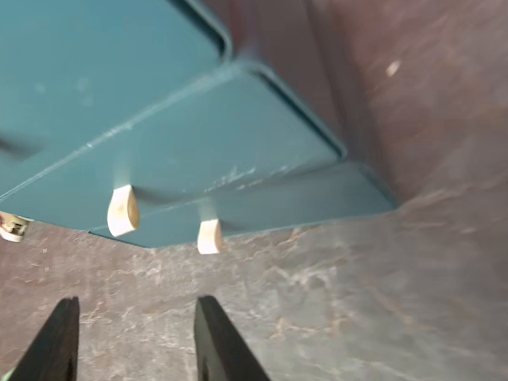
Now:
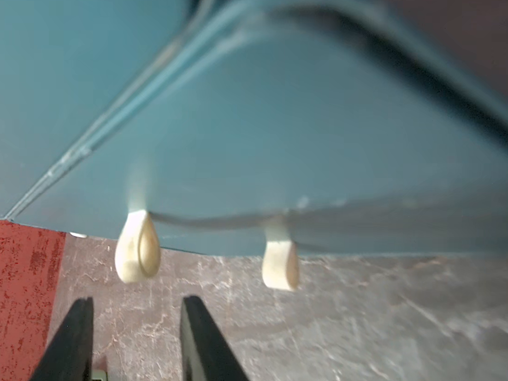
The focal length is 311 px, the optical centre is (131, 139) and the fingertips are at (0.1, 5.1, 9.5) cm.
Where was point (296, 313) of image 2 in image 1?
[206, 284]
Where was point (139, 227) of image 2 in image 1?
[127, 196]
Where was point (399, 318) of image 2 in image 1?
[268, 278]
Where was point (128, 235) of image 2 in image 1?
[118, 201]
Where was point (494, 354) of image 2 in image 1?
[313, 291]
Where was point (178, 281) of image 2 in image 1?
[114, 272]
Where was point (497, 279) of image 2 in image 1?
[317, 248]
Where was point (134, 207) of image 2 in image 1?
[120, 184]
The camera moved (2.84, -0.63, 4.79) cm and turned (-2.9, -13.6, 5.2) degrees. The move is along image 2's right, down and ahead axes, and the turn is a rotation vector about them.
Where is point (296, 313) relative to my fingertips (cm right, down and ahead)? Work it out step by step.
Match in image 1: (206, 284)
Lens distortion: small
Corrected for the turn = (206, 284) rotated by (2.9, 13.6, -5.2) degrees = (301, 267)
Shift in y = 267 - 313 = -46 px
Pixels from centre = 267 - 139 = 128 px
Depth = (focal length * move down - pixels from centre * move ahead) / shift = (311 * (-0.63) - 128 * 4.79) / (-46) = (-195.93 - 613.12) / (-46) = -809.05 / (-46) = 17.6 cm
Right of the camera: about 9.3 cm
Down from the camera: about 9.2 cm
From the fingertips = (right, down, depth) - fingertips = (9.3, 9.2, 17.6) - (0.1, 5.1, 9.5) = (9.2, 4.1, 8.1) cm
Between the fingers? no
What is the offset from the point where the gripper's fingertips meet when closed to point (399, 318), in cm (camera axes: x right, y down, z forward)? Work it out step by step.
Match in image 1: (268, 278)
Lens distortion: small
Corrected for the turn = (268, 278) rotated by (2.9, 13.6, -5.2) degrees = (378, 261)
Shift in y = 261 - 318 = -57 px
Pixels from centre = 261 - 139 = 122 px
Depth = (focal length * move down - pixels from centre * move ahead) / shift = (311 * (-0.63) - 122 * 4.79) / (-57) = (-195.93 - 584.38) / (-57) = -780.31 / (-57) = 13.7 cm
Right of the camera: about 11.9 cm
Down from the camera: about 7.4 cm
From the fingertips = (right, down, depth) - fingertips = (11.9, 7.4, 13.7) - (0.1, 5.1, 9.5) = (11.8, 2.3, 4.2) cm
Between the fingers? no
